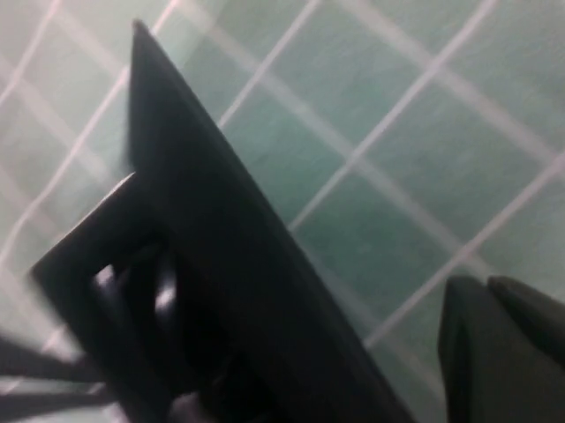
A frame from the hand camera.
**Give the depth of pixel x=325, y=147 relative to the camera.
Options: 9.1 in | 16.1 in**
9.1 in

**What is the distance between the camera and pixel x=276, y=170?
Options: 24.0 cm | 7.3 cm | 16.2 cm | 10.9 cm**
24.0 cm

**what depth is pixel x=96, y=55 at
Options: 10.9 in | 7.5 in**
10.9 in

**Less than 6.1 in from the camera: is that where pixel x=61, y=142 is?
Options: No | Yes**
No

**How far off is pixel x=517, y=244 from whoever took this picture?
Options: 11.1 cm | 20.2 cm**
20.2 cm

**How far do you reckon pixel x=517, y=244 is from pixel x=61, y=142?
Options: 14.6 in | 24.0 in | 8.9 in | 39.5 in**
8.9 in

